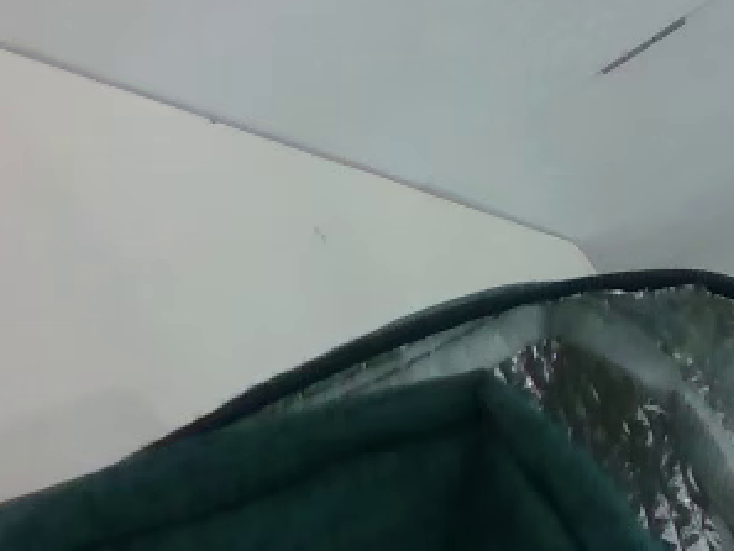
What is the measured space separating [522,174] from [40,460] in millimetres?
390

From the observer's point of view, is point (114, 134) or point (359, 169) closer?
point (114, 134)

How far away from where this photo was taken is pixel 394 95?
23.92 inches

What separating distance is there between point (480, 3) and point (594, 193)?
260 mm

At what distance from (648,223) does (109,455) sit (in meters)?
0.52

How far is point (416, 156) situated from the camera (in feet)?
2.21

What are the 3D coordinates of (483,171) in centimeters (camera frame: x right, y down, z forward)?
(5.5, -5.0, 71.8)

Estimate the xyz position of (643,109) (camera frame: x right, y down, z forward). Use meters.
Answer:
(0.133, -0.080, 0.719)

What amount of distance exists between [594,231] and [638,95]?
0.563 feet

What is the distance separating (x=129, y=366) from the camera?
0.45 meters

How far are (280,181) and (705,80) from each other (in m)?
0.23

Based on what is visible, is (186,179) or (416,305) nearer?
(186,179)

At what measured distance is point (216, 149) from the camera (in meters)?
0.57

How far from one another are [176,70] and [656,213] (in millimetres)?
417

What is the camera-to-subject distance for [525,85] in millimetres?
646

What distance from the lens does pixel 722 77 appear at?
2.361 ft

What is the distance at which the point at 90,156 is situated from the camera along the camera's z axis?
493 millimetres

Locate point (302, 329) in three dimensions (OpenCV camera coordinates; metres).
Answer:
(-0.024, 0.020, 0.552)

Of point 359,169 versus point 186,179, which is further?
point 359,169

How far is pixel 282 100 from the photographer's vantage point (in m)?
0.58

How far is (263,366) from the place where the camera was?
0.52m
